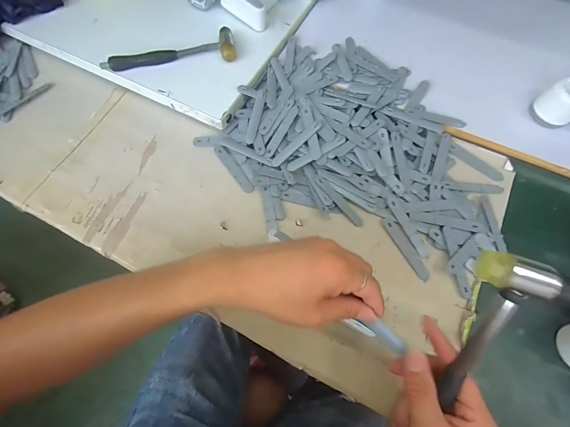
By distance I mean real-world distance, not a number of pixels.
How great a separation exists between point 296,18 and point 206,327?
1.921ft

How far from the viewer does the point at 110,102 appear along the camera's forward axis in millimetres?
491

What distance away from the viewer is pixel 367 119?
1.465ft

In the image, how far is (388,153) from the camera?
432mm

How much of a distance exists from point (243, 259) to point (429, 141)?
353 mm

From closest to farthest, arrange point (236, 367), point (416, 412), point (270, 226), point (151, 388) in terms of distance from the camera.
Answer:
point (416, 412), point (270, 226), point (151, 388), point (236, 367)

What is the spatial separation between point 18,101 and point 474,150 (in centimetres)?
74.6

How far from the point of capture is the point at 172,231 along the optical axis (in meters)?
0.411

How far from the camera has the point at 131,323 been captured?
237 millimetres

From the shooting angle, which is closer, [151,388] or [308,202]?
[308,202]

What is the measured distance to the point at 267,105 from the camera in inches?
18.03

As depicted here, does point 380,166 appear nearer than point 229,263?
No

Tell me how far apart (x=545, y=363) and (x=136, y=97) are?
0.697 metres

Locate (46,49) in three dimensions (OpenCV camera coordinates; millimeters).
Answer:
(-392, -270, 480)

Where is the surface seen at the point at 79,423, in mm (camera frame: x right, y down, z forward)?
(-657, 674, 933)

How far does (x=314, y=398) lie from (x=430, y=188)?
0.409 m

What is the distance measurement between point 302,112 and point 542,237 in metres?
0.390

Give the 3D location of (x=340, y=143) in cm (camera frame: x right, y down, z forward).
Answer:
(8.2, -10.3, 43.1)

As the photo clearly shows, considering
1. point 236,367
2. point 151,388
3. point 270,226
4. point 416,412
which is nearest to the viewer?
point 416,412

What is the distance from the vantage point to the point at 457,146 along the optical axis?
45.1 cm

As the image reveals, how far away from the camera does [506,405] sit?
13.20 inches

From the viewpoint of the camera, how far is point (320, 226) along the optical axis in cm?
41.5

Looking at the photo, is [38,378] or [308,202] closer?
[38,378]
